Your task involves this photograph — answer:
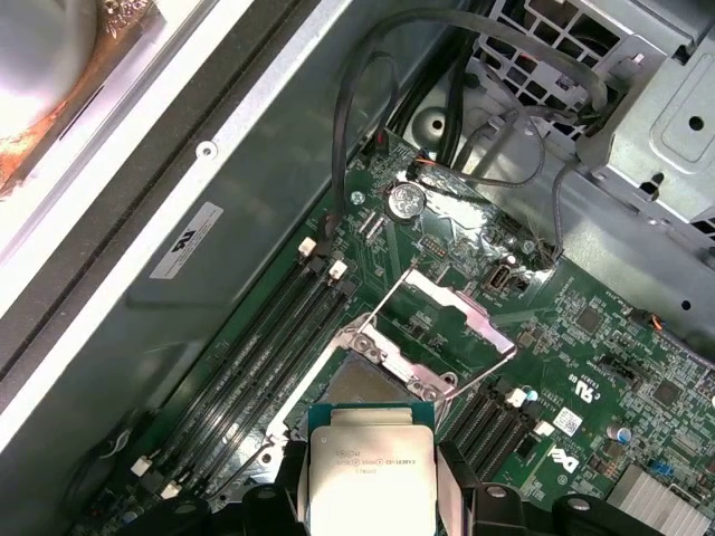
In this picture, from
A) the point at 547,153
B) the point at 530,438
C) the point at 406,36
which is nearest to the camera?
the point at 406,36

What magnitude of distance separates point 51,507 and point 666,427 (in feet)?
1.03

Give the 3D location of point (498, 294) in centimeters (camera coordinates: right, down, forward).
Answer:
(8.0, 1.2, 24.9)

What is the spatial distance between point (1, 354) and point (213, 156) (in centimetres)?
6.5

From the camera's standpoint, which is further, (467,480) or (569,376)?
(569,376)

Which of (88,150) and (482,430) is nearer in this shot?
(482,430)

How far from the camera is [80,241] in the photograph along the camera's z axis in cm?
10.0

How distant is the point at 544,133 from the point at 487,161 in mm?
39

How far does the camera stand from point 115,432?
0.723 feet

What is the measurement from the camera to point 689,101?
17.3 cm

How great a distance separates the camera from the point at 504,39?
172 mm

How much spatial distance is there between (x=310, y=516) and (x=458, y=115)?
0.23 m

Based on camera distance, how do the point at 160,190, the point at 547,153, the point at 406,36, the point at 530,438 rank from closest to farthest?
the point at 160,190 → the point at 406,36 → the point at 530,438 → the point at 547,153

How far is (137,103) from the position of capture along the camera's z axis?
0.918 feet

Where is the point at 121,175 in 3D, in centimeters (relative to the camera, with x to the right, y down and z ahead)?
(-5.5, -2.2, 10.1)

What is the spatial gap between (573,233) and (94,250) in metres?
0.25

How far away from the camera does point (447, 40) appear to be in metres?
0.27

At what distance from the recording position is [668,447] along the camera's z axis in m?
0.24

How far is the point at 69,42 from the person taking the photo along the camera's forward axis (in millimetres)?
257

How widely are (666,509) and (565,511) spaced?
191mm

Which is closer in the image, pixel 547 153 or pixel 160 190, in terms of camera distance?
pixel 160 190

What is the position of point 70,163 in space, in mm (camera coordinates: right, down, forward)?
(-182, -70, 277)

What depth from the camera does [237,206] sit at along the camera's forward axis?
0.16 metres
